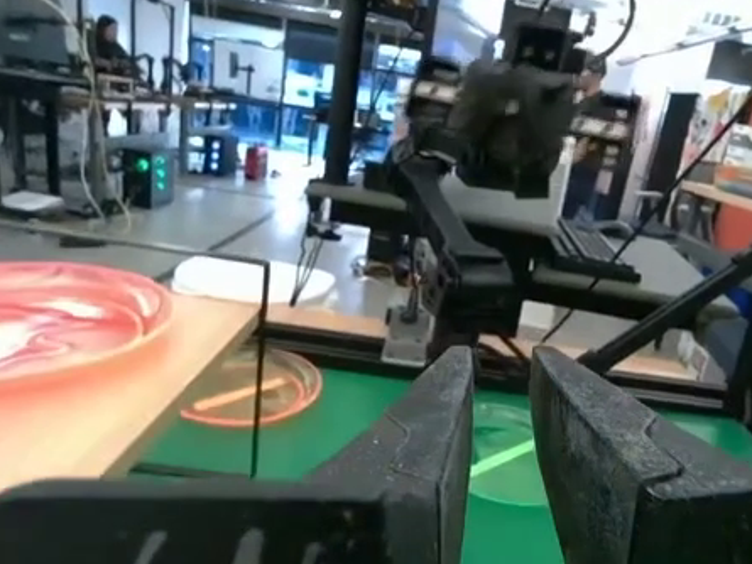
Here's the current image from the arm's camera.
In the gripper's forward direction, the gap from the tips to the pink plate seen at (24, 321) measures 17.0 centimetres.
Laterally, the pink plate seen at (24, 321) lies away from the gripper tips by 24.3 centimetres left.
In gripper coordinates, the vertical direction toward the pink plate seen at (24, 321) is down.
